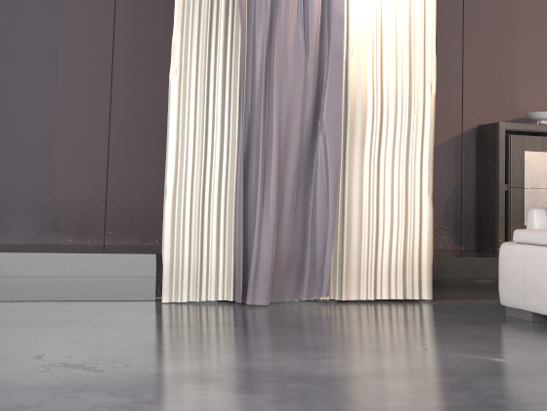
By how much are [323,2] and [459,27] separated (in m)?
2.10

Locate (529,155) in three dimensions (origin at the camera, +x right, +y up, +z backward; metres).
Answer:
(2.13, 0.42, -7.15)

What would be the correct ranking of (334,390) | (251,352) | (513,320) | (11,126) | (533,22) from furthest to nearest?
(533,22) → (11,126) → (513,320) → (251,352) → (334,390)

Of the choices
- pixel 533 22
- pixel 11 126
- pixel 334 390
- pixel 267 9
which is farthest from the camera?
pixel 533 22

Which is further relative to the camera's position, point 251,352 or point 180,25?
point 180,25

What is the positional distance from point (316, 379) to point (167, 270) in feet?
8.10

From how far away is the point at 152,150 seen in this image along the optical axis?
22.0 feet

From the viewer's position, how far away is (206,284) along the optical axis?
18.5 ft

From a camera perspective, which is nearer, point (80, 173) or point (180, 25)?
point (180, 25)

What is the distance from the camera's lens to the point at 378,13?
5.95 m

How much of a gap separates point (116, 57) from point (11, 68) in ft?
2.57

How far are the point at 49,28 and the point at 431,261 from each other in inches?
130

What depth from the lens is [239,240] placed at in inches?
220

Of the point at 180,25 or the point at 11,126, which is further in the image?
the point at 11,126

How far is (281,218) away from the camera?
5651mm

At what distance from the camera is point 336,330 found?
180 inches

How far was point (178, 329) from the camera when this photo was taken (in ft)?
14.6

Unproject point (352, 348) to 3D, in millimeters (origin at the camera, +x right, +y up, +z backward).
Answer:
(356, -642, -3976)

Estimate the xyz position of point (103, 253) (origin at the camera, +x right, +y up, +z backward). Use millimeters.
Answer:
(-1093, -306, -5617)

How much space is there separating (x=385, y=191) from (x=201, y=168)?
4.29ft

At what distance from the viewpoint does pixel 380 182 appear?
19.7 feet

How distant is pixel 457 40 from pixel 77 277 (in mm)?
3881

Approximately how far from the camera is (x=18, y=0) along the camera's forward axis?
21.0ft
